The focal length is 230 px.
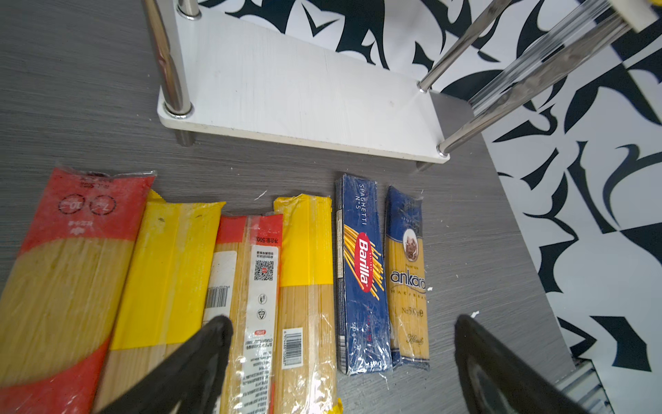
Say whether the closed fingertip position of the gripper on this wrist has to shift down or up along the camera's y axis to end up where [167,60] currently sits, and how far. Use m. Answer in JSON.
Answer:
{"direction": "up", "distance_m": 0.172}

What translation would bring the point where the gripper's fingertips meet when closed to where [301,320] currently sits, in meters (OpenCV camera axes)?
(-0.044, 0.090, 0.193)

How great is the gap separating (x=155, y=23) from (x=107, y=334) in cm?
26.2

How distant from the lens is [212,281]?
262mm

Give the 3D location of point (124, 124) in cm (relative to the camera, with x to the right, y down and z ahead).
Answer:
(-28.3, -9.3, 30.5)

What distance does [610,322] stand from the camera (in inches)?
20.47

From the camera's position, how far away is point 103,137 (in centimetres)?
28.9

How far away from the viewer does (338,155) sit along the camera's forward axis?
445 millimetres

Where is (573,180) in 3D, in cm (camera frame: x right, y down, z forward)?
(59.5, -4.4, 58.1)

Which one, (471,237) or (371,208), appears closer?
(371,208)

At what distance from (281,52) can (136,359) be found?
416mm

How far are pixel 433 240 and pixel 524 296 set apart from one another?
27.4cm

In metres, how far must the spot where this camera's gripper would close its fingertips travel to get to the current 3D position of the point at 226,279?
0.214

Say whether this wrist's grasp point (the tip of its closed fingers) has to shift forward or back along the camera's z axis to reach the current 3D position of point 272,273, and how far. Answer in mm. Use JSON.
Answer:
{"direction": "forward", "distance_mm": 198}

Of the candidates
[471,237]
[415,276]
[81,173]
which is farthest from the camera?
[471,237]

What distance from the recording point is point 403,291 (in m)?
0.362

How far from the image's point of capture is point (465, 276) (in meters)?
0.475

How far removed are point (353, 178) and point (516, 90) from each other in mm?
282

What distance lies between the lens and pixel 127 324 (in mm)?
223

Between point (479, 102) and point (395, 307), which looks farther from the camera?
point (479, 102)

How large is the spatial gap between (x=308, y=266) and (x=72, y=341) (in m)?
0.225

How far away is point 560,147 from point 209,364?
838 mm

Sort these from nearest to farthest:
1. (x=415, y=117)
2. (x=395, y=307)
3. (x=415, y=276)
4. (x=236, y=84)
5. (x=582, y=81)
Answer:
(x=236, y=84)
(x=395, y=307)
(x=415, y=276)
(x=415, y=117)
(x=582, y=81)

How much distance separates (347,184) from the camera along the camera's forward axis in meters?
0.387

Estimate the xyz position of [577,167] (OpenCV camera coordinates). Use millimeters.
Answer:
(599, -73, 575)

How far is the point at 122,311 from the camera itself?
226 mm

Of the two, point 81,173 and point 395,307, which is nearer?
point 81,173
